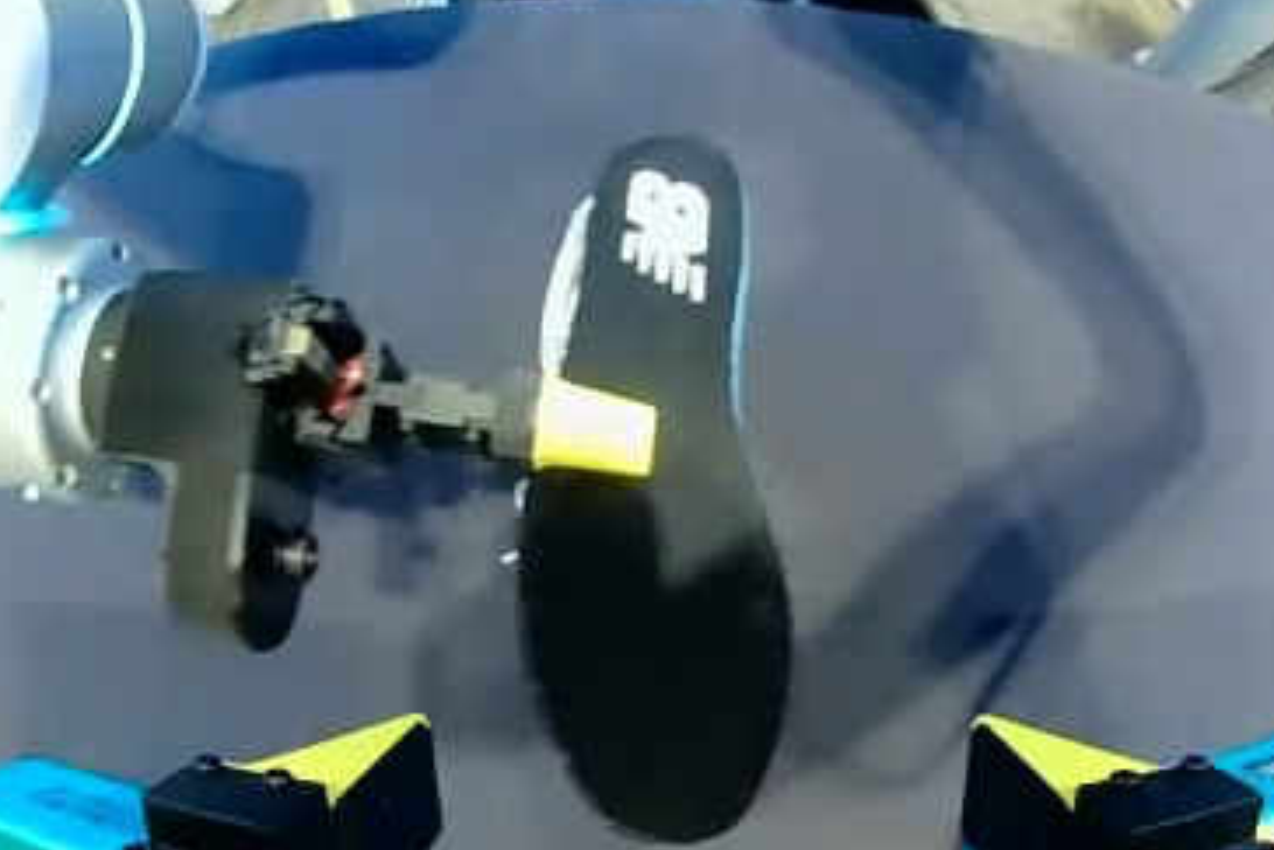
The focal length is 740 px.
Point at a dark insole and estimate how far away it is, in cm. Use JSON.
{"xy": [652, 589], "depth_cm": 23.0}
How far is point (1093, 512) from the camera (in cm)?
50.0
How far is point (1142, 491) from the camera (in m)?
0.506
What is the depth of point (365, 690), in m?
0.441
